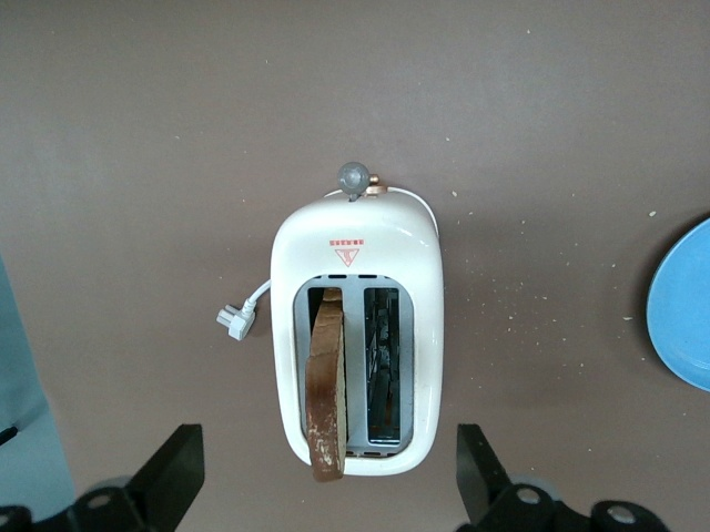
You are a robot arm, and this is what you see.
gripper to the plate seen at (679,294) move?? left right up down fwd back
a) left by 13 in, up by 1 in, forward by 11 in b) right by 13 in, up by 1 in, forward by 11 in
b
